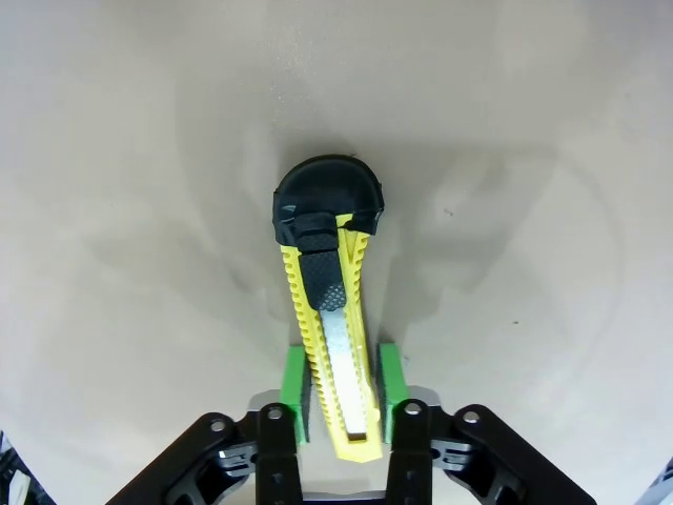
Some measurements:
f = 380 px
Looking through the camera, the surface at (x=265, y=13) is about 11 centimetres away.
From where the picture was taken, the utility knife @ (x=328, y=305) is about 14 centimetres away.
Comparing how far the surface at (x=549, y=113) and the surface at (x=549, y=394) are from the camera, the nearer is the surface at (x=549, y=113).
